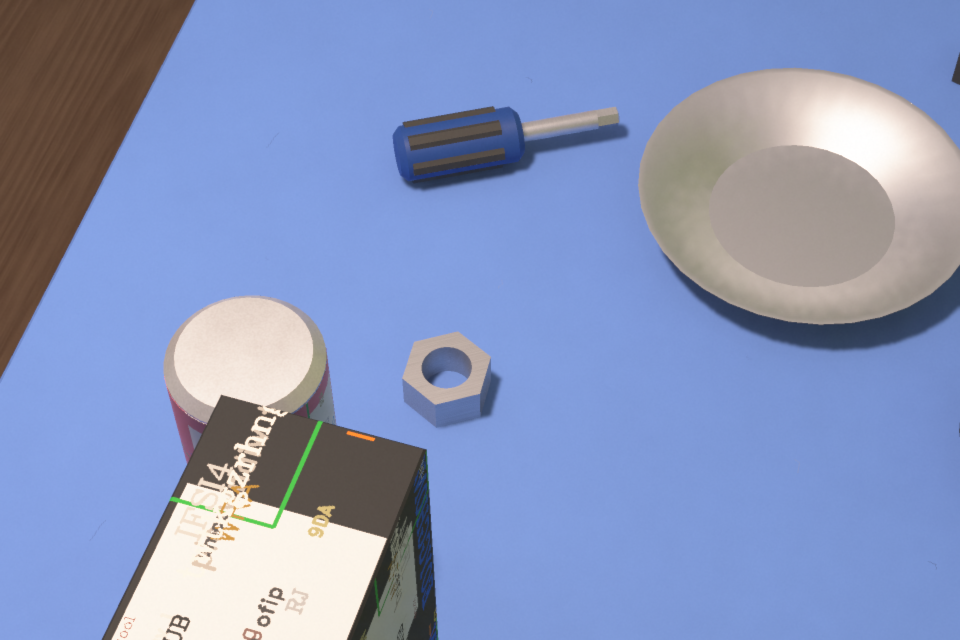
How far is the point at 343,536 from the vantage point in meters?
0.497

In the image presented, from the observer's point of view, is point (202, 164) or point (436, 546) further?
point (202, 164)

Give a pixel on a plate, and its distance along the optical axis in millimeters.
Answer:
(804, 195), 784 millimeters

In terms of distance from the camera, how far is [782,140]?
0.802 m

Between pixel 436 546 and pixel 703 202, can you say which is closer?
pixel 436 546

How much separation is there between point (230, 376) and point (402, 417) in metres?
0.160

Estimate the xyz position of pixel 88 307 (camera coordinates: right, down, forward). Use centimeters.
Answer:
(-16.6, -0.5, 75.6)

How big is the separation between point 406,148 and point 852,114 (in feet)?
0.661

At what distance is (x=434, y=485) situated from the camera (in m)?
0.702

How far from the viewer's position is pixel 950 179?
77.1cm

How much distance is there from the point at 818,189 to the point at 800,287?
5.7 cm

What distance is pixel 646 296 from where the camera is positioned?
0.757 metres

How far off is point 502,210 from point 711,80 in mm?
126

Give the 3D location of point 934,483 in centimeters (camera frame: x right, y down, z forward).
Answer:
(17.9, 6.4, 70.0)

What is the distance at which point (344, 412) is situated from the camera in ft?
2.371

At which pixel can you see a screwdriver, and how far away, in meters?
(480,139), 0.780 meters

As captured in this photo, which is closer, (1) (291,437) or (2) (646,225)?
(1) (291,437)

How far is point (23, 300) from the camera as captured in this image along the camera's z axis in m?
1.586

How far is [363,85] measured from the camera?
2.729 ft
